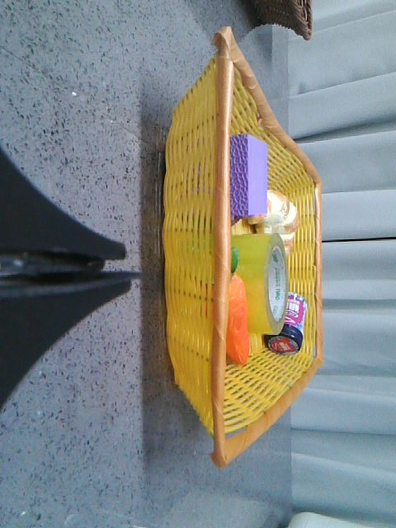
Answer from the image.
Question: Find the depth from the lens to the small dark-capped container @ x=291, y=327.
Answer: 21.0 inches

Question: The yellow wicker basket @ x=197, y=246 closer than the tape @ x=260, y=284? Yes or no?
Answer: Yes

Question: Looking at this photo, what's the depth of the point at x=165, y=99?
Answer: 13.5 inches

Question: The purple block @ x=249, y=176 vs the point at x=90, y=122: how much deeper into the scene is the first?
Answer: 2.0 inches

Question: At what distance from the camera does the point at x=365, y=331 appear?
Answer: 27.3 inches

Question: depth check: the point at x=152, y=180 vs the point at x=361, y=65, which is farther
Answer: The point at x=361, y=65

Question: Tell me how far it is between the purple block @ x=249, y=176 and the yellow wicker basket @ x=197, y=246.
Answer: 2.8 inches

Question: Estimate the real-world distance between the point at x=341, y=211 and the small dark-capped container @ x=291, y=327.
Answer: 11.5 inches

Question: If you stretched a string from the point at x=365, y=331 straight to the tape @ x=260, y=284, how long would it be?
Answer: 15.1 inches

